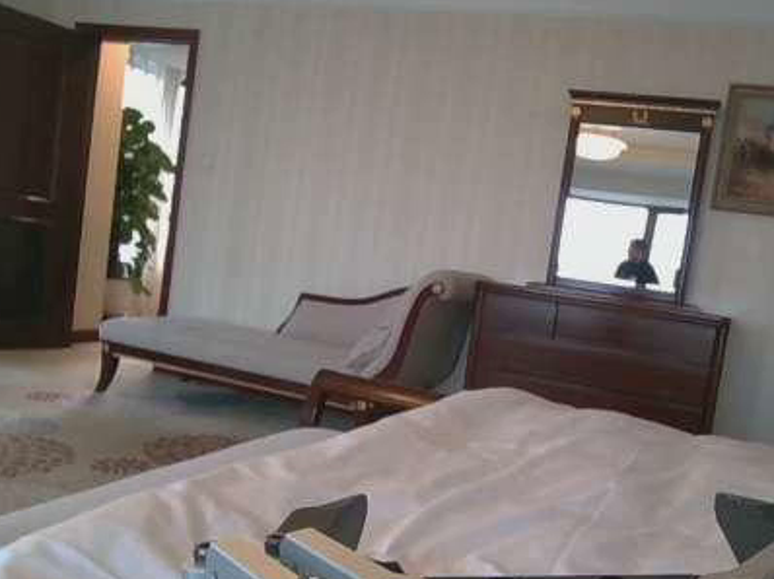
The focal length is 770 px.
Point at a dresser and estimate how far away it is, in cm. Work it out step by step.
Position in the image: (642, 358)
Endpoints: (475, 326), (721, 375)
Apparent size = √((721 - 475)² + (375 - 326)²) = 251 px
Real size ≈ 109.0 cm
Distance from the camera = focal length · real size / apparent size = 770 · 109.0 / 251 = 334.4 cm
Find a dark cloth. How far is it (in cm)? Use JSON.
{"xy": [638, 271], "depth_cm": 367.3}
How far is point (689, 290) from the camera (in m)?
3.631
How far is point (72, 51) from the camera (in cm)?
452.6
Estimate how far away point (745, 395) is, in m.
3.579
